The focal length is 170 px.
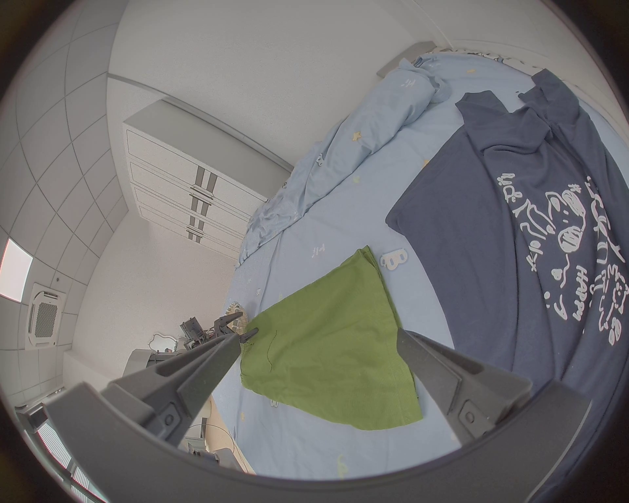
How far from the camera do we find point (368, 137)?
41.3 cm

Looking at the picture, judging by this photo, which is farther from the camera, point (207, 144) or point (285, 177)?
point (285, 177)

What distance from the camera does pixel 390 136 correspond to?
0.383 metres

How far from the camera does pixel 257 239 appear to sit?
3.209 feet

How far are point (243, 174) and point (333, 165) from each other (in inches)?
43.25

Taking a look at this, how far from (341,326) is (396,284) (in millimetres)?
115

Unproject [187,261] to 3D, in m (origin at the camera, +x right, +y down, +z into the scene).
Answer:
(-2.110, 0.151, 2.429)

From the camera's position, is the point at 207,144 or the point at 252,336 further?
the point at 207,144

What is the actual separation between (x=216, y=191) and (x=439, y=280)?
5.479ft

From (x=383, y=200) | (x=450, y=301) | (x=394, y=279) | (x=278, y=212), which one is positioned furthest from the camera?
(x=278, y=212)

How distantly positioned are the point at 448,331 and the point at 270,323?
1.327 feet

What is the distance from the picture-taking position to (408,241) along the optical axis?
9.99 inches

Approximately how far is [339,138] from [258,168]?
1.156 meters

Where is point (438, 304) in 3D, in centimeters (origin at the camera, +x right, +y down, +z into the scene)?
(15.8, 6.6, 18.1)

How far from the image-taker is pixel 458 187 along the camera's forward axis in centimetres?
19.6

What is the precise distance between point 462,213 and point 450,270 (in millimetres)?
82

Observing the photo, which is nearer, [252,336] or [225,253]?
[252,336]

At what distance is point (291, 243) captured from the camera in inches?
24.91

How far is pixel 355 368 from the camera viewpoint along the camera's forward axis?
215 mm

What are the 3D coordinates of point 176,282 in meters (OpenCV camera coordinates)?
(-2.402, 0.528, 2.437)

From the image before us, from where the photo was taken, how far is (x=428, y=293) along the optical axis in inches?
7.78

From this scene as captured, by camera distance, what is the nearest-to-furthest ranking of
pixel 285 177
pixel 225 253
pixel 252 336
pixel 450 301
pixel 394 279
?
pixel 450 301 → pixel 394 279 → pixel 252 336 → pixel 285 177 → pixel 225 253

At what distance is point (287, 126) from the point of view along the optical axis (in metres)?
1.286
